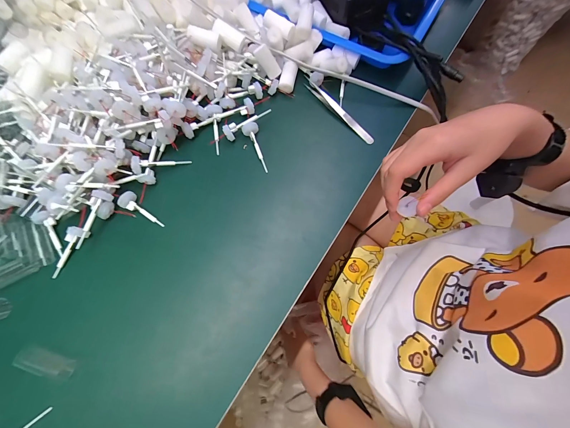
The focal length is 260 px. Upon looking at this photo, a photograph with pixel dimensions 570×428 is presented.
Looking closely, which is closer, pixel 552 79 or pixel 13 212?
pixel 13 212

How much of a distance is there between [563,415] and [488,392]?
53mm

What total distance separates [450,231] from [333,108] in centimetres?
30.9

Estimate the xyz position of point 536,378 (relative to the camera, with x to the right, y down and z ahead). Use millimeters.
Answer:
(183, 120, 190)

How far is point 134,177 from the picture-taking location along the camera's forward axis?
1.019ft

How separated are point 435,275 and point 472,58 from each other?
1461 millimetres

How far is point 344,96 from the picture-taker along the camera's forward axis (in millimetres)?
370

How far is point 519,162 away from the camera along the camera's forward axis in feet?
1.005

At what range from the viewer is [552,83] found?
1380mm

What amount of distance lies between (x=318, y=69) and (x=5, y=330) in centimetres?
47.2

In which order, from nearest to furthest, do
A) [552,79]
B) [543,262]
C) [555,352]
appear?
[555,352] < [543,262] < [552,79]

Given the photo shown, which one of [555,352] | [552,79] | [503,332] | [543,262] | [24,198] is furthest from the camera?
[552,79]

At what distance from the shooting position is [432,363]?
1.118 feet

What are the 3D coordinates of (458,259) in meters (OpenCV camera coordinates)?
(0.265, 0.069, 0.399)

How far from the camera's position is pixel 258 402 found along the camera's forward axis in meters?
0.763

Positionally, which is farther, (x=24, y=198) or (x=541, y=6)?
(x=541, y=6)

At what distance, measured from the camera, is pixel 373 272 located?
458 mm

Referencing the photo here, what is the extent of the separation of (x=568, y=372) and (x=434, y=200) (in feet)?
0.485

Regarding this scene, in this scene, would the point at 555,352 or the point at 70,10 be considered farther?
the point at 70,10

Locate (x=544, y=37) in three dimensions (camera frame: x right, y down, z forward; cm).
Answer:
(127.2, -86.3, 127.9)

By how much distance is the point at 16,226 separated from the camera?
30.4cm

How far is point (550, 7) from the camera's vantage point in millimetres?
1184

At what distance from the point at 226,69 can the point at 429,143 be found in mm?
275
